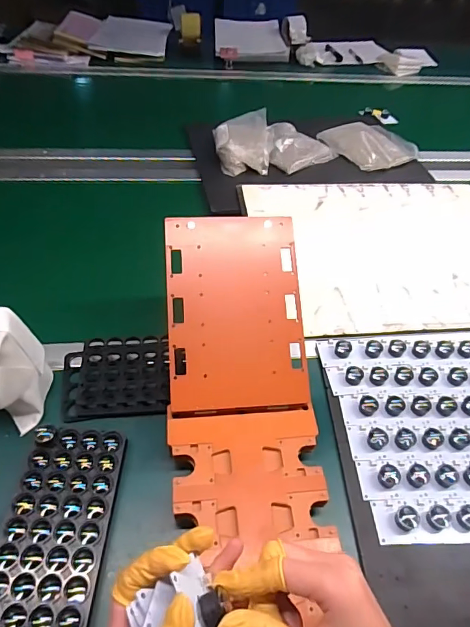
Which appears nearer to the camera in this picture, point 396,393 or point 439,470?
point 439,470

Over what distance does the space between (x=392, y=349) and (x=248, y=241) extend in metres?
0.253

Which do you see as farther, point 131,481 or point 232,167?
point 232,167

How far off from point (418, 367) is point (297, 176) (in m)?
0.480

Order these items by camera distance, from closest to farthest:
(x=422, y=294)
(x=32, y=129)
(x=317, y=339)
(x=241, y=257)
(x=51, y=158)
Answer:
(x=241, y=257) < (x=317, y=339) < (x=422, y=294) < (x=51, y=158) < (x=32, y=129)

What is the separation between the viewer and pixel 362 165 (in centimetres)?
90.5

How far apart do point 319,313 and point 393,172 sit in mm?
446

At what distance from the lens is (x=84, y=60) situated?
122.8cm

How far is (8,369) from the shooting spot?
18.37 inches

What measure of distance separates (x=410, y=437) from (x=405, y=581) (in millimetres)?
153

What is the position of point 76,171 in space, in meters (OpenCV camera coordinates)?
(-0.316, -0.284, 0.875)

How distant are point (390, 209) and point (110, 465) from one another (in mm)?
659

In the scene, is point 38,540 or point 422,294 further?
point 422,294

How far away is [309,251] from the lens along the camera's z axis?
739mm

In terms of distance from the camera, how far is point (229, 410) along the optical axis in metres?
0.504

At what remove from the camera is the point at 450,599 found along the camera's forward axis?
1.401ft

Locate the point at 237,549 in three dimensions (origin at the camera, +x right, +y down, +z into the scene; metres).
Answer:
(0.002, 0.164, 0.306)

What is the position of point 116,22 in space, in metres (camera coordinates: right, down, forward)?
(-0.360, -0.887, 1.337)

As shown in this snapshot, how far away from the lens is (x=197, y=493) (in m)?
0.447

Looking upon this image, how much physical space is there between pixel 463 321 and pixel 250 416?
376mm

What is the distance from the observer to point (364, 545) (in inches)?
17.83

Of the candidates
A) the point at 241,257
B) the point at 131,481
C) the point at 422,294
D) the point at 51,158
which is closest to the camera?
the point at 131,481

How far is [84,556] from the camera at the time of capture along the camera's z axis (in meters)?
0.414
